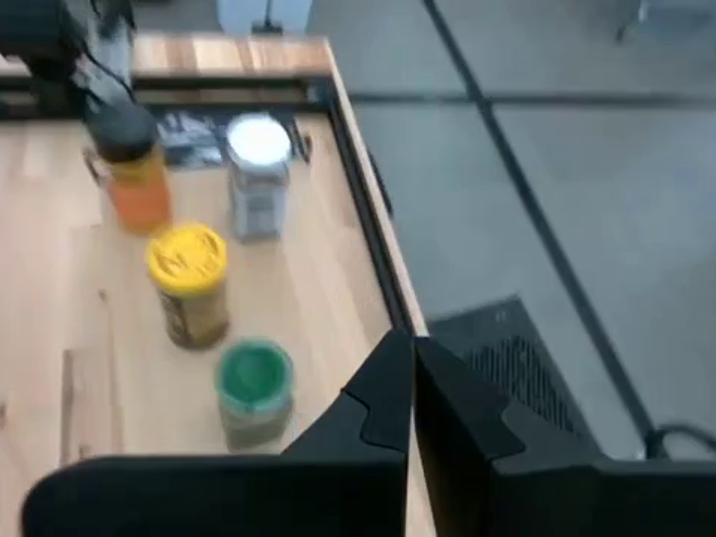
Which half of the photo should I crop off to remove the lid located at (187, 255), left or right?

left

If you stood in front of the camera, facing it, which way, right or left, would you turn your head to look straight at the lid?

right

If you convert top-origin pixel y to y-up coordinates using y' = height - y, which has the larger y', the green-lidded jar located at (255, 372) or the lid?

the lid

